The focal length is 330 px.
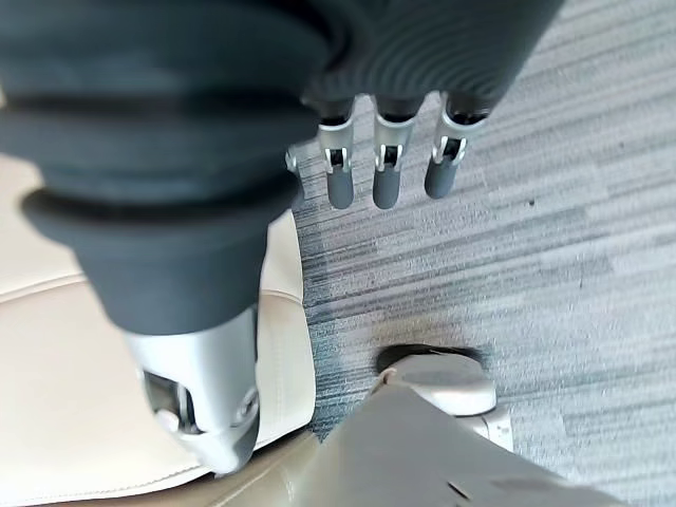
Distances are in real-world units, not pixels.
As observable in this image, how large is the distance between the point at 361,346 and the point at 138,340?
575mm

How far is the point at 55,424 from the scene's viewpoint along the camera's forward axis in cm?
30.7

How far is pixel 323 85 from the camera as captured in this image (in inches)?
2.61

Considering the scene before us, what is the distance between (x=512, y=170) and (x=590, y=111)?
0.540 ft

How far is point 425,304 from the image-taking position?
0.600 meters

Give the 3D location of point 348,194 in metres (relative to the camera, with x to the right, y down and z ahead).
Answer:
(0.015, -0.044, 0.197)

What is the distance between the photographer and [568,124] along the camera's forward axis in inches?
23.29

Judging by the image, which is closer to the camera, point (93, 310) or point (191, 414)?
point (191, 414)

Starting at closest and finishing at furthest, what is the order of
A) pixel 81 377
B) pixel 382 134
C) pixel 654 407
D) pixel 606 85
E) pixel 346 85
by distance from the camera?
pixel 346 85 < pixel 382 134 < pixel 81 377 < pixel 654 407 < pixel 606 85

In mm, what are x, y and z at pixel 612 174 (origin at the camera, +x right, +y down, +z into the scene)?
(486, -159, 558)

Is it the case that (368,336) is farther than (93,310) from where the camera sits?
Yes

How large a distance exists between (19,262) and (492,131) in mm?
744

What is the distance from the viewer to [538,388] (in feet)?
1.739

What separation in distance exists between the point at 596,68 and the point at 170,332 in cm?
83.4

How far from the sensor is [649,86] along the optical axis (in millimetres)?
565

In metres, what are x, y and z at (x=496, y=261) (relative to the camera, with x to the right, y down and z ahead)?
(0.304, -0.014, 0.581)

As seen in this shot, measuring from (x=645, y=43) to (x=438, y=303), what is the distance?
595 mm

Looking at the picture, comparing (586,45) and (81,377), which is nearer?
(81,377)

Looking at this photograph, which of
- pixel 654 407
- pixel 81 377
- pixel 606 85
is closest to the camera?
pixel 81 377

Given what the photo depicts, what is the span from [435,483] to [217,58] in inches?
5.95

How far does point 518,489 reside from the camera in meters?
0.126

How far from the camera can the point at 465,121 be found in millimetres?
132

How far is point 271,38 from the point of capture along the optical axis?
1.85 inches
